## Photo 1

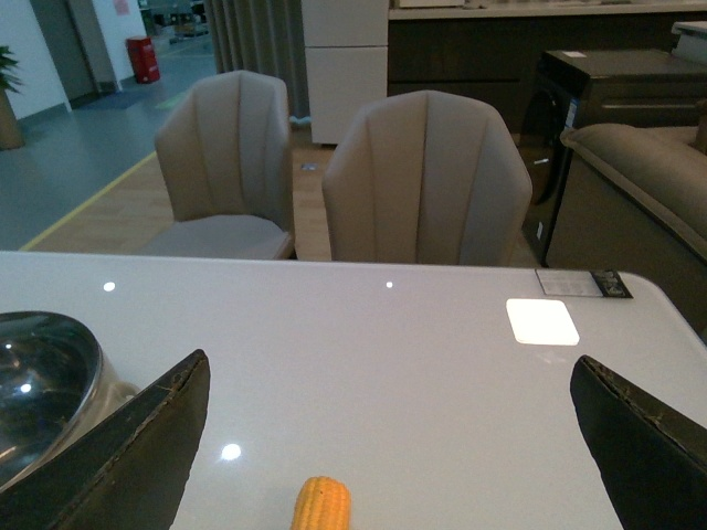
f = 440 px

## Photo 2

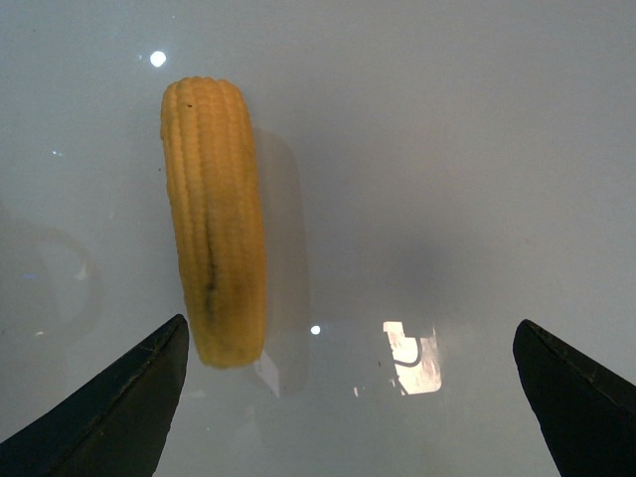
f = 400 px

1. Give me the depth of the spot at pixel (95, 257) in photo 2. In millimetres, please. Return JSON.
{"answer_mm": 251}
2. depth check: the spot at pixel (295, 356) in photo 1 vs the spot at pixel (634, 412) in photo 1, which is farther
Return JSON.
{"answer": "spot at pixel (295, 356) in photo 1"}
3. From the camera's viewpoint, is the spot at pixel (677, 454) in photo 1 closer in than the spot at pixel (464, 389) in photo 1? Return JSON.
{"answer": true}
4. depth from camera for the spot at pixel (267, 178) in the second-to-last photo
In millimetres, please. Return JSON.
{"answer_mm": 1357}
